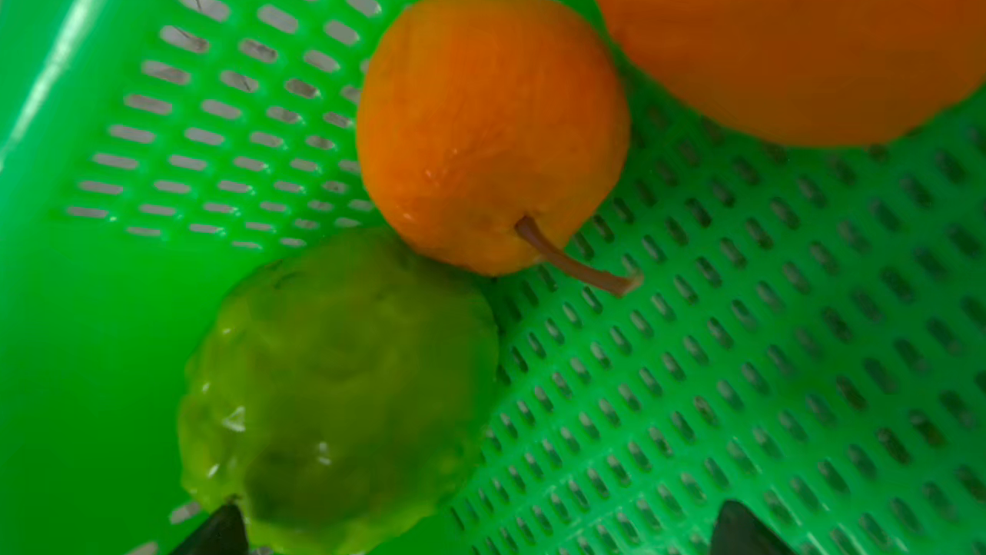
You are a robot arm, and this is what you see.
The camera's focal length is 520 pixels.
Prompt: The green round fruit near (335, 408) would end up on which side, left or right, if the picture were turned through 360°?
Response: Left

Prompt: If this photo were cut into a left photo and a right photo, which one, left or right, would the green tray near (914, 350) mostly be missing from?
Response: Left

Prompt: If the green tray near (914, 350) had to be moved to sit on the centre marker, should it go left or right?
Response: Left

